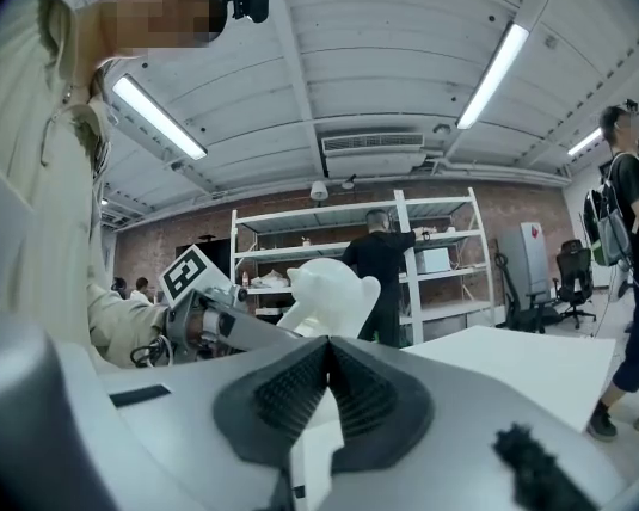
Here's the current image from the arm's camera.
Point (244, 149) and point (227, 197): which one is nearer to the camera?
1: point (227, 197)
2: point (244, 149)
2: point (244, 149)

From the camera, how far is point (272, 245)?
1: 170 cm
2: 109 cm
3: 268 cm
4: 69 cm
3: 268 cm

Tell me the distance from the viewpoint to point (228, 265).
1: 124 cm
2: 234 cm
2: 234 cm

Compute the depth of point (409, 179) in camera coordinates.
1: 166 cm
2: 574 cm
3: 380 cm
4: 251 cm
4: 251 cm

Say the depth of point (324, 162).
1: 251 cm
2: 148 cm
1: 251 cm

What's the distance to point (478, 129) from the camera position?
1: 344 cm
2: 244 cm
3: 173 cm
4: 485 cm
3: 173 cm

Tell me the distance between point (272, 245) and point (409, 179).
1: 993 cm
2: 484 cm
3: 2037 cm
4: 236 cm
4: 236 cm

